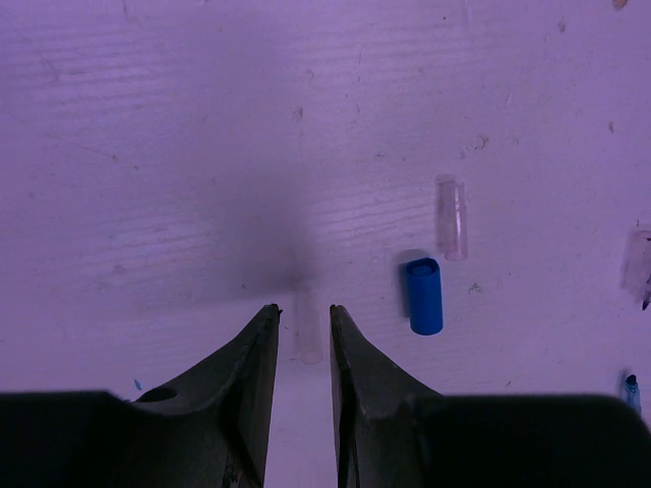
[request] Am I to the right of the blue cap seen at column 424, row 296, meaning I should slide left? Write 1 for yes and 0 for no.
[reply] 0
